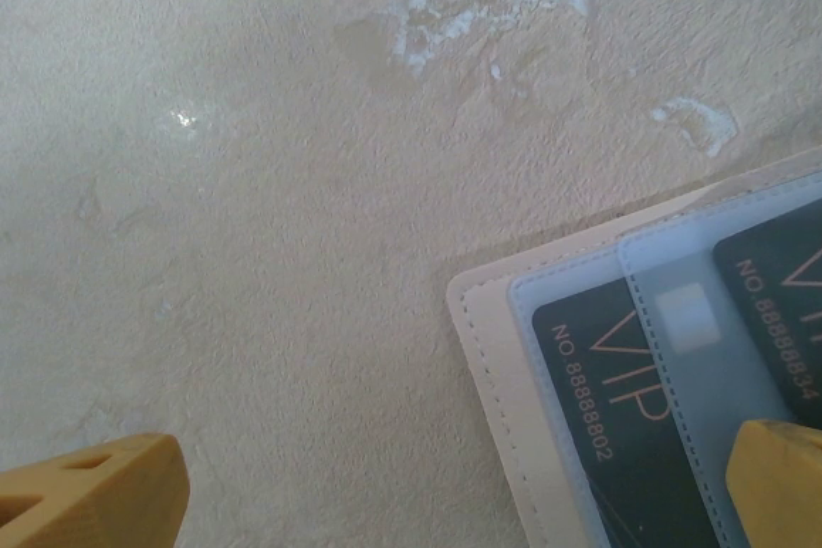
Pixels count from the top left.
How far is it, along the gripper's heading, from the fingertips to the dark card at (591, 337)?
0.7 inches
pointing at the dark card at (591, 337): required horizontal and vertical move
Right: 1.0 inches, up: 0.4 inches
